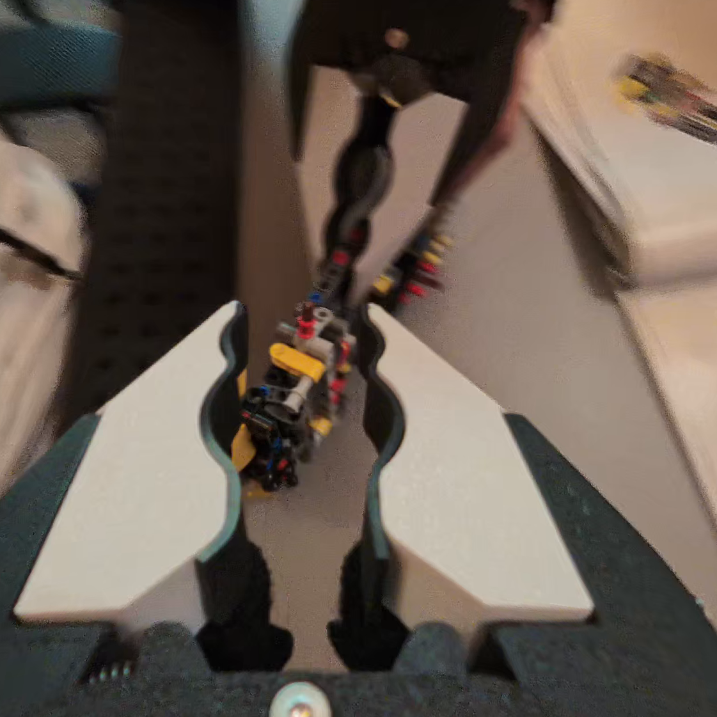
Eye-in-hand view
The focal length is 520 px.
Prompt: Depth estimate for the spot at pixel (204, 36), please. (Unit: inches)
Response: 14.6in.

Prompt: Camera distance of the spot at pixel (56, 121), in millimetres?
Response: 1147mm.

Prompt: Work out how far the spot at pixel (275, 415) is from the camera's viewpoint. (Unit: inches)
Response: 8.1in.

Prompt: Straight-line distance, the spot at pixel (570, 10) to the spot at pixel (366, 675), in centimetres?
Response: 48.8cm.

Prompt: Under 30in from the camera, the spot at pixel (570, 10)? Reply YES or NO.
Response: YES.

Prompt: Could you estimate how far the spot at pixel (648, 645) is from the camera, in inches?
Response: 2.5in.

